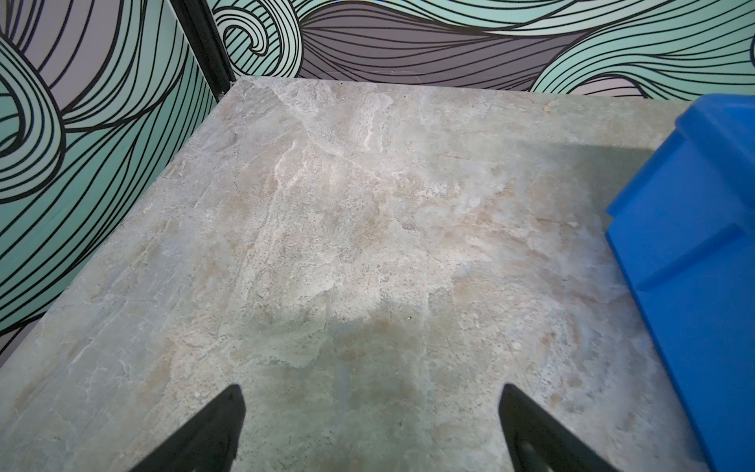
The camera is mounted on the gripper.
<question>Tell me the sideways offset of the blue plastic bin at (680, 235) relative to the end effector.</question>
<answer>right by 17.5 centimeters</answer>
<question>Give the depth of the blue plastic bin at (680, 235) relative to the camera.</question>
<answer>roughly 14.8 centimeters</answer>
<question>Where does the blue plastic bin at (680, 235) lie vertically with respect to the gripper's line of approach, according to the wrist camera?</question>
<answer>up by 2.5 centimeters</answer>
